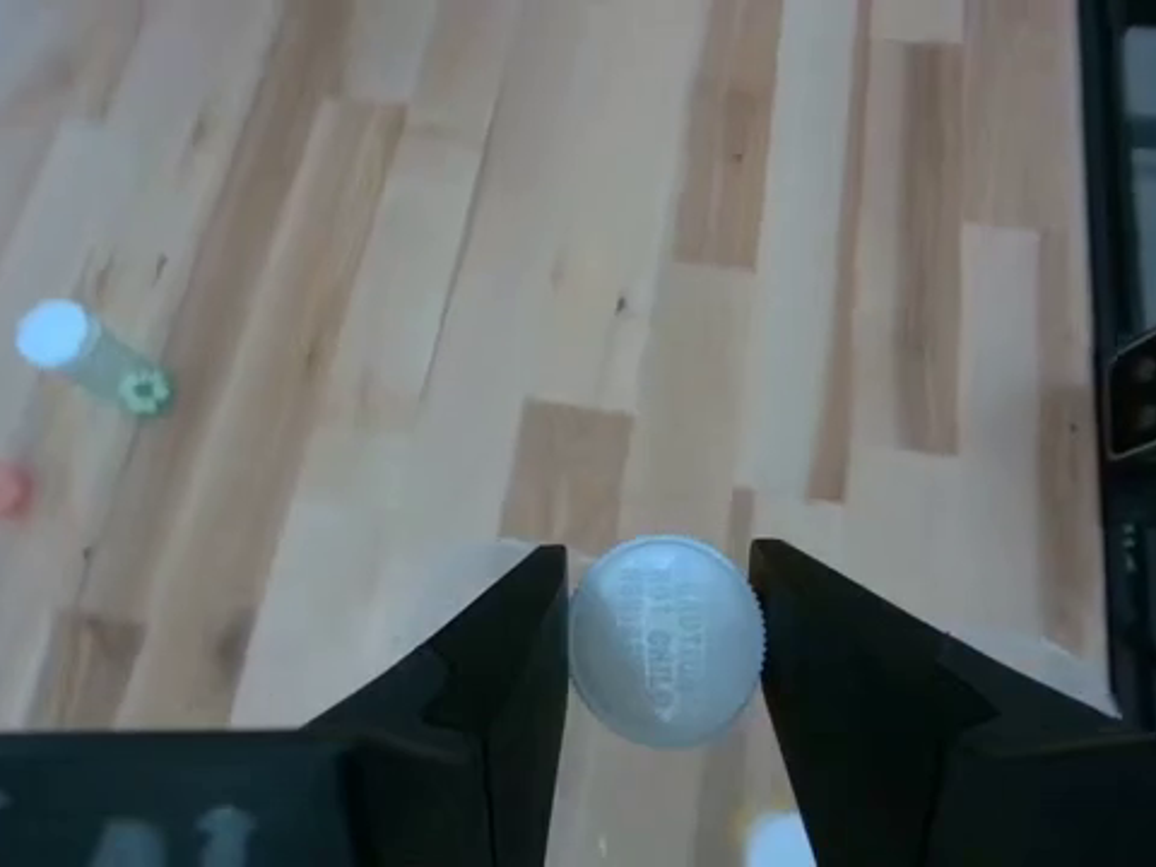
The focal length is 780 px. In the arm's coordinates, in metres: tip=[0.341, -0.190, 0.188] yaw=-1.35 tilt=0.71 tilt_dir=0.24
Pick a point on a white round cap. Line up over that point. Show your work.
White round cap: pixel (665, 639)
Spot straight below the gripper: (656, 577)
Gap right in the image ≈ 0.000 m
Gap up in the image ≈ -0.009 m
Image right, in the arm's axes = (cos(yaw), sin(yaw)) = (cos(-1.35), sin(-1.35)) = (0.219, -0.976)
Image up, in the arm's axes = (-sin(yaw), cos(yaw)) = (0.976, 0.219)
Move = gap right × image right + gap up × image up = 0.000 × (0.219, -0.976) + (-0.009) × (0.976, 0.219) = (-0.009, -0.002) m
New position = tip + move = (0.341, -0.190) + (-0.009, -0.002) = (0.332, -0.192) m
Distance to move = √((-0.009)² + (-0.002)²) = 0.009 m
Lined up to begin with (within 0.02 m)? 0.009 < 0.02, so yes
